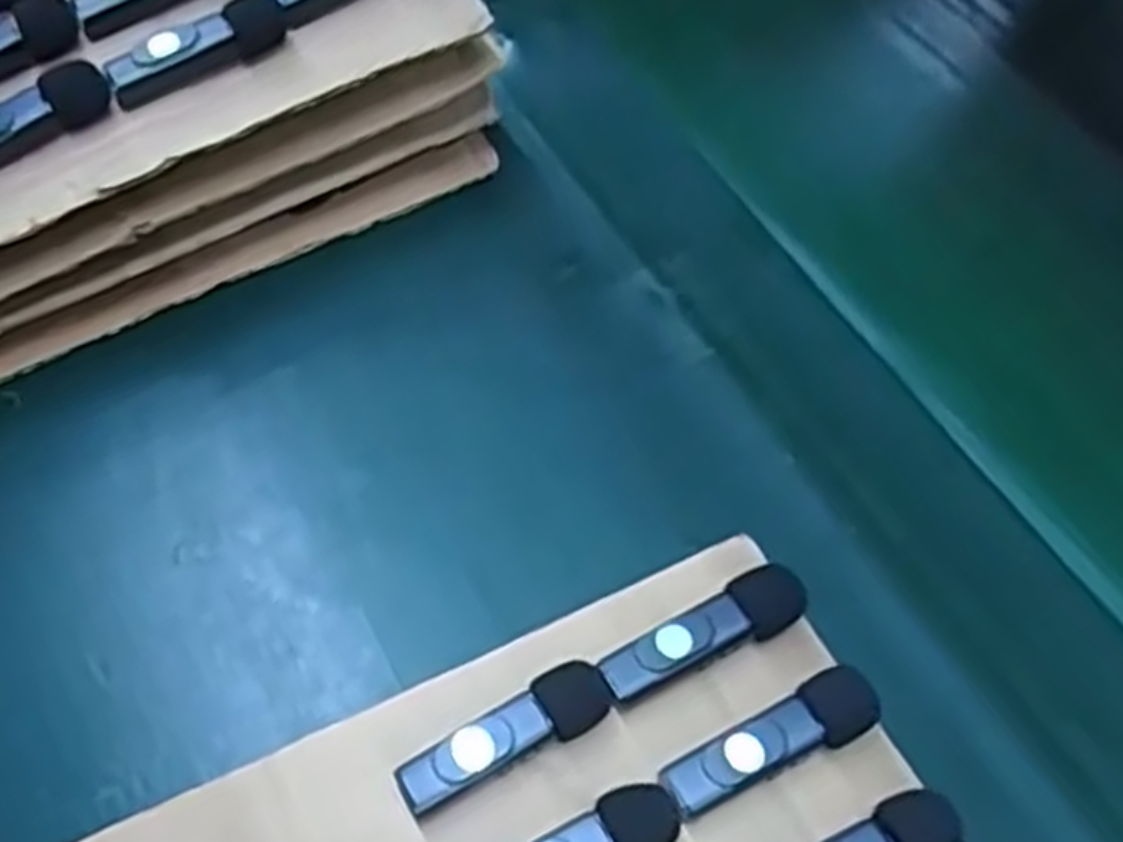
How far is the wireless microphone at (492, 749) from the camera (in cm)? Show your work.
Edge pixels: (400, 788), (604, 682)
Actual size parallel to the image plane ≈ 6.5 cm
Apparent size = √((604 − 400)² + (788 − 682)²) = 230 px
Focal length ≈ 1120 px
Distance from the camera = focal length × actual size ÷ apparent size = 1120 × 6.5 ÷ 230 = 31.7 cm
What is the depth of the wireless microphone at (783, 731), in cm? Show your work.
Edge pixels: (678, 805), (871, 686)
Actual size parallel to the image plane ≈ 6.3 cm
Apparent size = √((871 − 678)² + (805 − 686)²) = 227 px
Distance from the camera = focal length × actual size ÷ apparent size = 1120 × 6.3 ÷ 227 = 31.1 cm
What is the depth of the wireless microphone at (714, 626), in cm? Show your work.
Edge pixels: (608, 687), (800, 580)
Actual size parallel to the image plane ≈ 6.4 cm
Apparent size = √((800 − 608)² + (687 − 580)²) = 220 px
Distance from the camera = focal length × actual size ÷ apparent size = 1120 × 6.4 ÷ 220 = 32.6 cm
